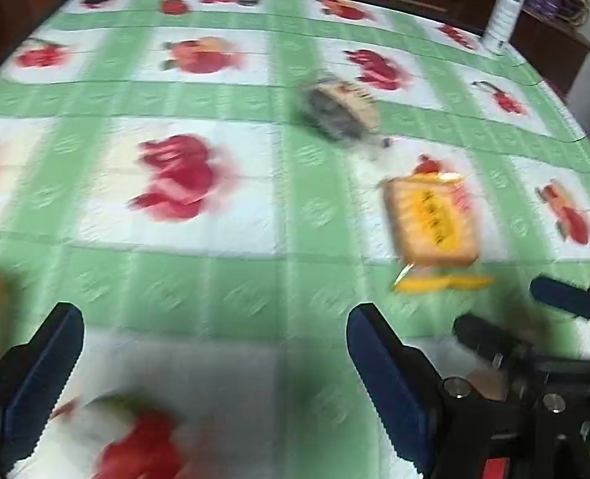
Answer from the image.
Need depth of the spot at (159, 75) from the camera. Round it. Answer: 34 cm
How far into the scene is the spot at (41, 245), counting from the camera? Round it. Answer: 21 cm
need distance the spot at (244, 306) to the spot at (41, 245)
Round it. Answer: 14 cm
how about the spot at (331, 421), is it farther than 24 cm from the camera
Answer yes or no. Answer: No
